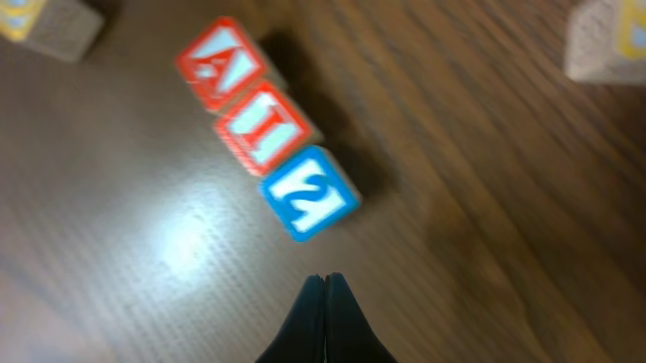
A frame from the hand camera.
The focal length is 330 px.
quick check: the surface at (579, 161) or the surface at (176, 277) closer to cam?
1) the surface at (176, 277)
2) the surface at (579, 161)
2) the surface at (579, 161)
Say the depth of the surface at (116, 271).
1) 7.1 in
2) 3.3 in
1) 7.1 in
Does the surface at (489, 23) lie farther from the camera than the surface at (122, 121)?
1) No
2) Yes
1) No
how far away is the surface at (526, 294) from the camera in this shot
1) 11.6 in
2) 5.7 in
2) 5.7 in
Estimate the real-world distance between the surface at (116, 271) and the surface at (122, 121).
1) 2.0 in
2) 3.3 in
2) 3.3 in
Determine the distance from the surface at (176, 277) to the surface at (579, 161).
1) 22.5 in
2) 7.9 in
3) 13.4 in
2) 7.9 in
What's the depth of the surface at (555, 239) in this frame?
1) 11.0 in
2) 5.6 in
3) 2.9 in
2) 5.6 in
